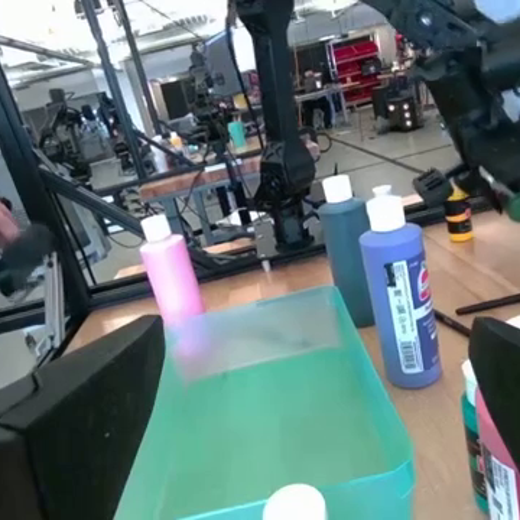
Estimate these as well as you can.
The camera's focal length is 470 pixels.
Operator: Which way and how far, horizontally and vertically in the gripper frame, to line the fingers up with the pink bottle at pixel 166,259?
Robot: left 13cm / down 12cm
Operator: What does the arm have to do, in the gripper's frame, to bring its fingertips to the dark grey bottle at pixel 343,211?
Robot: right 5cm / down 7cm / forward 36cm
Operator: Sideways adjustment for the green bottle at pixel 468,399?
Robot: right 9cm
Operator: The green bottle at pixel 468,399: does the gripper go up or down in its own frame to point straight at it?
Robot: down
